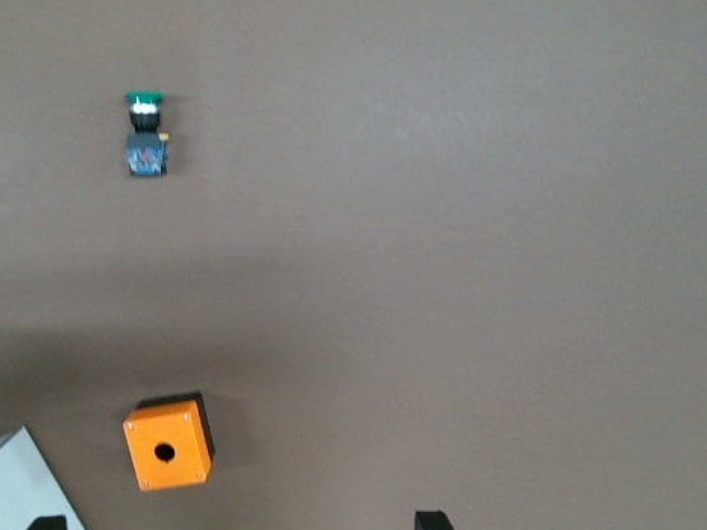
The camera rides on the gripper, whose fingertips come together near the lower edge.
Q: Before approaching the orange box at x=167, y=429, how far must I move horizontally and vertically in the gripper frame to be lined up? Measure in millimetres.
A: Shift 100 mm to the left and 111 mm down.
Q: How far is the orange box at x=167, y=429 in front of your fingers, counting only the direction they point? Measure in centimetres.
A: Roughly 42.3 cm.
